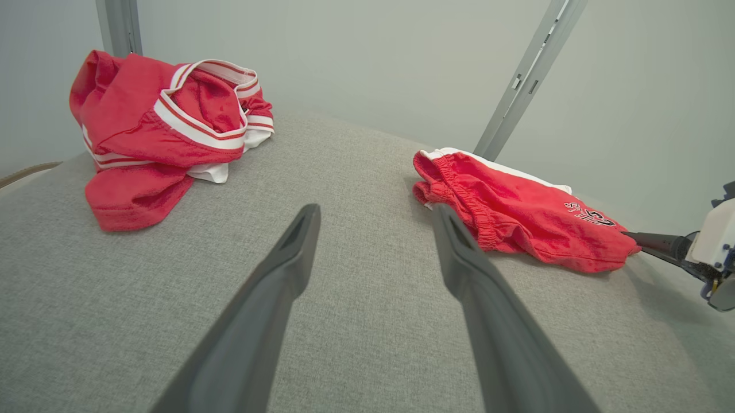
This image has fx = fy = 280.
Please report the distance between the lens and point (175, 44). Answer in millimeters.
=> Seen from the camera, point (175, 44) lies at a depth of 725 mm.
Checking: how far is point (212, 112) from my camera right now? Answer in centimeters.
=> Relative to the camera, point (212, 112) sits at a depth of 28.0 cm.
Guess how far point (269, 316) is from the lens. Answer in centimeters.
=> Point (269, 316) is at a depth of 6.5 cm.
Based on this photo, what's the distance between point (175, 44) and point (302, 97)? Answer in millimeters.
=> A straight line from point (175, 44) to point (302, 97) would be 358 mm long.
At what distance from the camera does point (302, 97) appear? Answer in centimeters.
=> From where the picture was taken, point (302, 97) is about 77.7 cm away.
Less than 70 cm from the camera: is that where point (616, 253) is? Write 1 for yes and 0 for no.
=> 1
